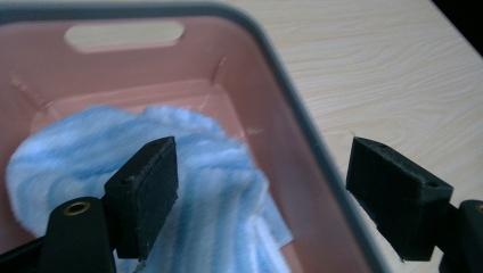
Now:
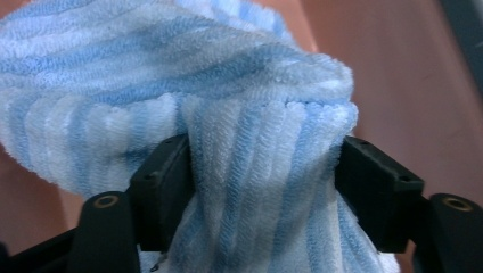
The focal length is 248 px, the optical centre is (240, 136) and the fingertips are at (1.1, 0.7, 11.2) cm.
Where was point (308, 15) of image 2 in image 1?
[237, 111]
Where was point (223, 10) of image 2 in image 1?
[177, 117]
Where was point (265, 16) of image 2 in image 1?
[206, 121]
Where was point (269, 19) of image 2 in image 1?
[208, 123]
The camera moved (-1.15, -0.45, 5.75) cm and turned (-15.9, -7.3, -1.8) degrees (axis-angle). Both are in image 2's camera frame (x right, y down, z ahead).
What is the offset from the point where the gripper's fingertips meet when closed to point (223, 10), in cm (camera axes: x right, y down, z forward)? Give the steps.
In image 1: (177, 117)
Lens distortion: small
With the camera's turn undone = (177, 117) rotated by (15.9, 7.3, 1.8) degrees = (209, 44)
Shift in y = 44 - 10 = 34 px
Pixels from centre = 44 - 136 = -92 px
Depth = (focal length × move down - pixels from centre × move ahead) / shift = (248 × (-0.45) - (-92) × 5.75) / 34 = (-111.6 - (-529)) / 34 = 417.4 / 34 = 12.3 cm
Right of the camera = (x - centre x) × depth / focal length = (223 - 240) × 12.3 / 248 = -0.8 cm
Down from the camera = (y - centre y) × depth / focal length = (10 - 136) × 12.3 / 248 = -6.2 cm
Offset = (right, down, depth) - fingertips = (-0.8, -6.2, 12.3) - (1.1, 0.7, 11.2) = (-1.9, -6.9, 1.1) cm
Between the fingers? no
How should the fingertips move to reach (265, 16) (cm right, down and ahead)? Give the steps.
In image 1: (206, 121)
Lens distortion: small, but there's too little parallax to triangulate reliably
Depth by eye ≈ 12.4 cm
Right of the camera = (x - centre x) × depth / focal length = (265 - 240) × 12.4 / 248 = 1.2 cm
Down from the camera = (y - centre y) × depth / focal length = (16 - 136) × 12.4 / 248 = -6.0 cm
Offset = (right, down, depth) - fingertips = (1.2, -6.0, 12.4) - (1.1, 0.7, 11.2) = (0.1, -6.7, 1.2) cm
Between the fingers? no
